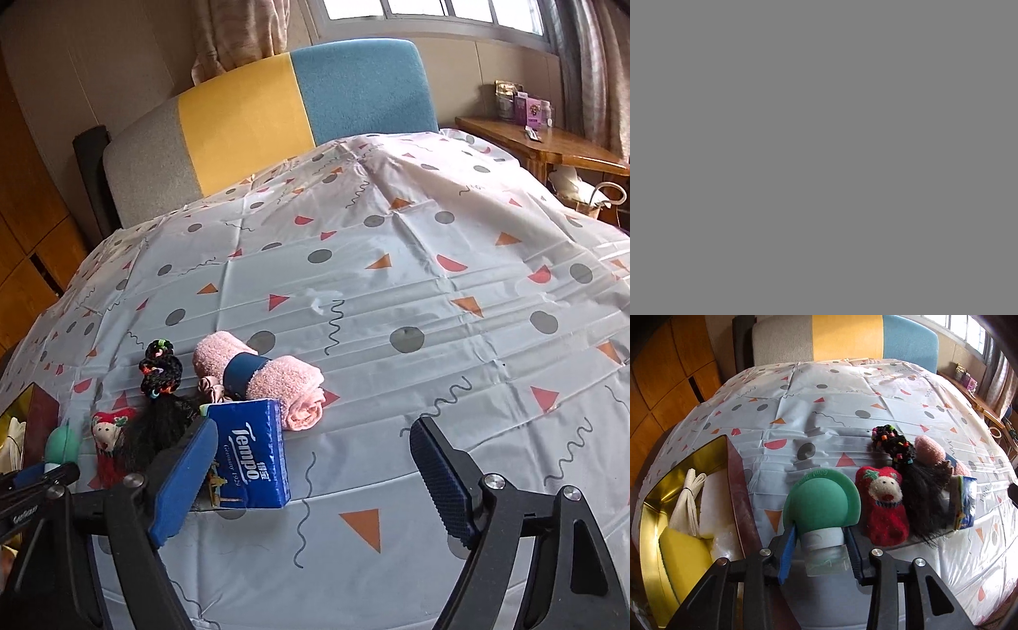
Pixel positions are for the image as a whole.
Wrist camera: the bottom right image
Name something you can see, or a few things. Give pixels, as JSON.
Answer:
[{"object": "cream folded strap", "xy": [688, 499]}, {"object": "yellow sponge", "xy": [683, 560]}]

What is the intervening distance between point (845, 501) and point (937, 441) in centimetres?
27.4

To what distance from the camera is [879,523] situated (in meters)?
0.136

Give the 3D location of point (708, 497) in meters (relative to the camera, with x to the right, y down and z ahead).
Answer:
(-0.153, 0.017, 0.161)

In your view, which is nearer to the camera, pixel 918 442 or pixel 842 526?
pixel 842 526

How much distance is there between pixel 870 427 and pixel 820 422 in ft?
0.295

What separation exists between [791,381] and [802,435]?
260 millimetres

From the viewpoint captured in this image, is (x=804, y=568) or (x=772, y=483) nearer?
(x=804, y=568)

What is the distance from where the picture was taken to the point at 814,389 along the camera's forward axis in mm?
340

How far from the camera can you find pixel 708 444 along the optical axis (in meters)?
0.175

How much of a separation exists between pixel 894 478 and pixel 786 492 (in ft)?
0.436

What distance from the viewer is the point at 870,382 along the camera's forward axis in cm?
38.0

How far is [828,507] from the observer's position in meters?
0.103

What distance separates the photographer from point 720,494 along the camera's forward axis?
164 millimetres

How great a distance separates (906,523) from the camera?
0.138 metres

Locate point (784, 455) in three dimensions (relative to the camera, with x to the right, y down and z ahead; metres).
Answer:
(-0.055, -0.044, 0.219)

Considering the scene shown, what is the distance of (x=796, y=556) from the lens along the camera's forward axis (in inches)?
5.67

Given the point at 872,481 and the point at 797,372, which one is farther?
the point at 797,372
